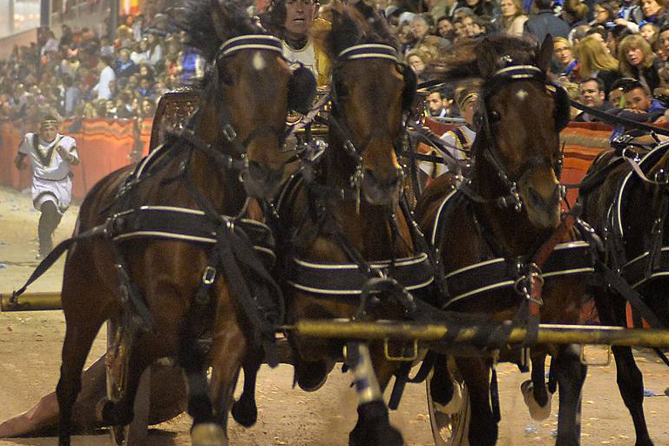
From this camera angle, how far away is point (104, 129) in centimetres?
2869

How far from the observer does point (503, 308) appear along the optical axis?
6.78 meters

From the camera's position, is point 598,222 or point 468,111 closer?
point 598,222

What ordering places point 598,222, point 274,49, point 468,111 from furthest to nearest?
point 468,111, point 598,222, point 274,49

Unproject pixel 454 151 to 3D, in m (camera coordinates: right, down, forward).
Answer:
(0.70, -0.42, 8.99)

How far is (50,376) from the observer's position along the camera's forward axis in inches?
442

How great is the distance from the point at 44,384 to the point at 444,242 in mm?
4723

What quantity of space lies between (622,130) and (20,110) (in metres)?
28.1

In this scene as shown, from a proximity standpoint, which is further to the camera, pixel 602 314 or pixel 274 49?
pixel 602 314

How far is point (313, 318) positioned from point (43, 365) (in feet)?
18.2

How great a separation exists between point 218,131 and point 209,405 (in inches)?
46.9

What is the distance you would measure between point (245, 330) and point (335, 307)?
0.41m

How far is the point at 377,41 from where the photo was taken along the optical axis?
6.57 metres

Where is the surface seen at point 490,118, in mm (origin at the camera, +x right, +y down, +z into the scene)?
(674, -449, 6644)

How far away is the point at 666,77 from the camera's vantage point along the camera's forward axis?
13253mm

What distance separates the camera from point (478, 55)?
6977 mm

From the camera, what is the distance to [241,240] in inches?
259

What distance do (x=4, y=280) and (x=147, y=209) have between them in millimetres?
10990

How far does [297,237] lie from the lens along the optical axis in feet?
22.3

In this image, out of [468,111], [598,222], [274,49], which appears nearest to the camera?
[274,49]

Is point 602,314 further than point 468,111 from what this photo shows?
No

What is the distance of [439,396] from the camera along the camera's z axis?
7.87 meters

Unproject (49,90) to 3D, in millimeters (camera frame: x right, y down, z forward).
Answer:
(-7056, -3288, 38431)
